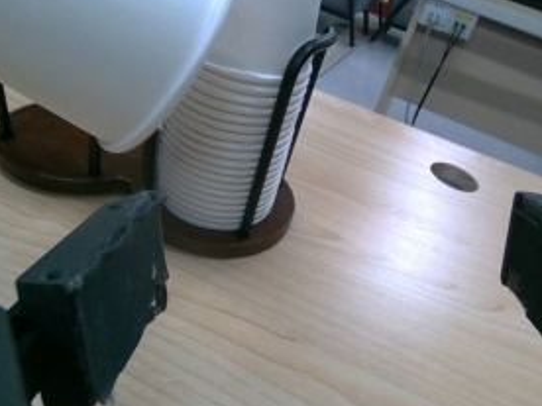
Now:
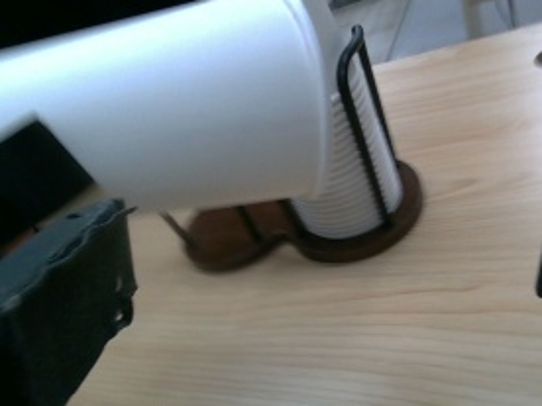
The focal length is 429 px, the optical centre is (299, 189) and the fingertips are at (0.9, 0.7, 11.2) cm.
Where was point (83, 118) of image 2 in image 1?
out of view
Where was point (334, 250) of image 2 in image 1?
[175, 230]
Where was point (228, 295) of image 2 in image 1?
[19, 214]
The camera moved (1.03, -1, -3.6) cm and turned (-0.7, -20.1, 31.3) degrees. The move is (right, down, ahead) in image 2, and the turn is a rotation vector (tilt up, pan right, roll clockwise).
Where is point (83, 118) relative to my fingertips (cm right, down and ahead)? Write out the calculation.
Same point in image 1: out of view, so can't triangulate
Depth by eye ≈ 11.2 cm
Right of the camera = (x - centre x) · depth / focal length = (83 - 299) · 11.2 / 429 = -5.6 cm
Down from the camera = (y - centre y) · depth / focal length = (118 - 189) · 11.2 / 429 = -1.9 cm
From the fingertips = (right, down, depth) - fingertips = (-5.6, -1.9, 11.2) - (0.9, 0.7, 11.2) = (-6.5, -2.6, 0.0) cm
Between the fingers? no
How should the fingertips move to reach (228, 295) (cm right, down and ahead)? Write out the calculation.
Same point in image 1: (19, 214)
Lens distortion: small
Without the rotation = (19, 214) rotated by (0.7, 20.1, -31.3) degrees = (237, 292)
Shift in x = 237 - 228 = 9 px, too small to triangulate
Depth by eye ≈ 31.0 cm
Right of the camera = (x - centre x) · depth / focal length = (228 - 299) · 31.0 / 429 = -5.1 cm
Down from the camera = (y - centre y) · depth / focal length = (295 - 189) · 31.0 / 429 = 7.7 cm
From the fingertips = (right, down, depth) - fingertips = (-5.1, 7.7, 31.0) - (0.9, 0.7, 11.2) = (-6.0, 7.0, 19.8) cm
Between the fingers? no
